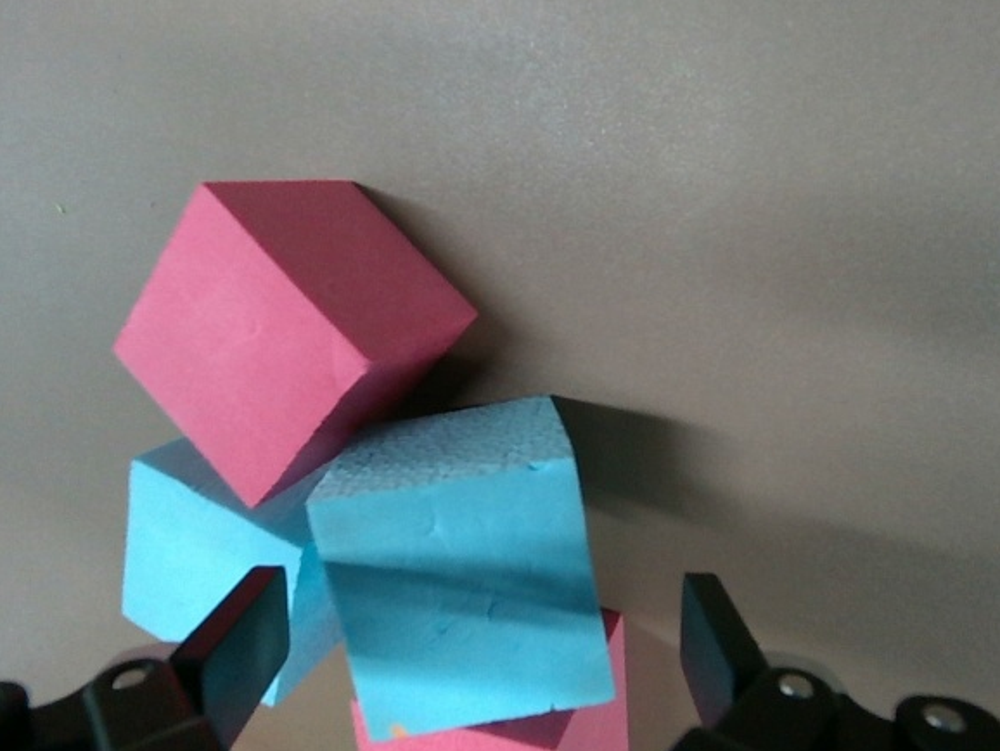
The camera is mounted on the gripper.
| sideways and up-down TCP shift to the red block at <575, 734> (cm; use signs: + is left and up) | (-2.2, -3.6) |
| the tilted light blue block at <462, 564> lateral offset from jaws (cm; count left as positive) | +0.4 |
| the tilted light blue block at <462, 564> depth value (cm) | 14.8 |
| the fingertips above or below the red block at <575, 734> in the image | above |
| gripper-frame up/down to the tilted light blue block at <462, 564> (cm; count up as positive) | +1.7 |
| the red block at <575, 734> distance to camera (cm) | 17.0 |
